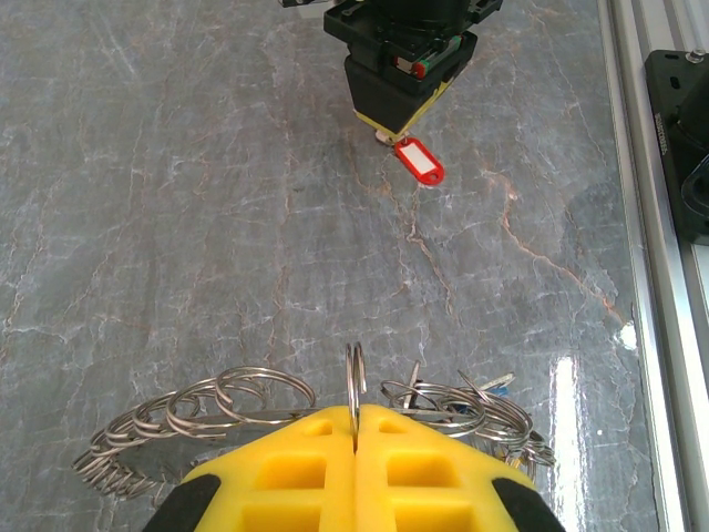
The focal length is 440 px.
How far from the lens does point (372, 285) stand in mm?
279

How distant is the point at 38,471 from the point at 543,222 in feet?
1.11

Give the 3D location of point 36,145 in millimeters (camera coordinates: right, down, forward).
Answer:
(-258, -100, 356)

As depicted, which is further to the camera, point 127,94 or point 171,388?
point 127,94

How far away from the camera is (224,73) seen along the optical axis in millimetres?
394

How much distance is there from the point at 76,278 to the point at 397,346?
21.7cm

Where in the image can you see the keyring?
(355, 377)

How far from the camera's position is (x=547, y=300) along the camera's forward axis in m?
0.27

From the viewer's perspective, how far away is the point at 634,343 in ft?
0.83

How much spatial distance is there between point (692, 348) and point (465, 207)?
159 millimetres

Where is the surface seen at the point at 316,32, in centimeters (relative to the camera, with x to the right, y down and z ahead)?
(-3.2, -22.8, 42.2)

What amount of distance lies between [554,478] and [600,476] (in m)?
0.02

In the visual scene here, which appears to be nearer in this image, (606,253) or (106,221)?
(606,253)

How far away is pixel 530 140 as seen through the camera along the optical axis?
339 mm

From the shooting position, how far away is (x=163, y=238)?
0.30m

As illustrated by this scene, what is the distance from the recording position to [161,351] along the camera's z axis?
262mm

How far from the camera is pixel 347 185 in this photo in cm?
32.2

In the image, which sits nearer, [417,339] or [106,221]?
[417,339]
